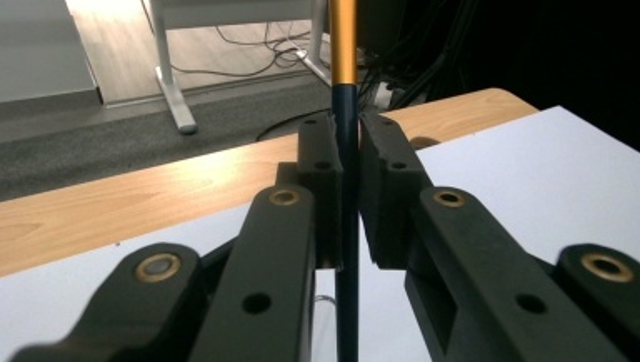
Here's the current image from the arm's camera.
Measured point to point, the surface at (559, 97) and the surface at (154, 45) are 1855 mm apart.
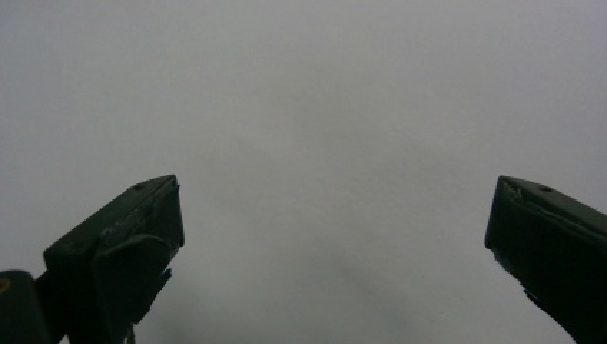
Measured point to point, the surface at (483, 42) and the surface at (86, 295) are 270 mm apart.
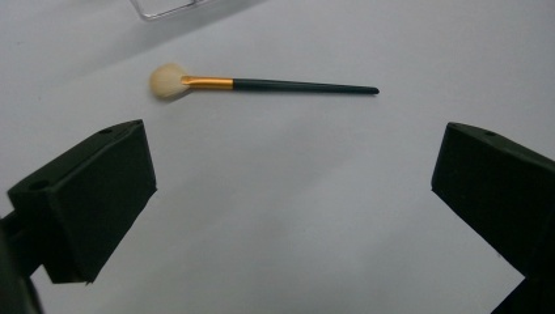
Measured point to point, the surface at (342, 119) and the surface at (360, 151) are 26 mm apart.
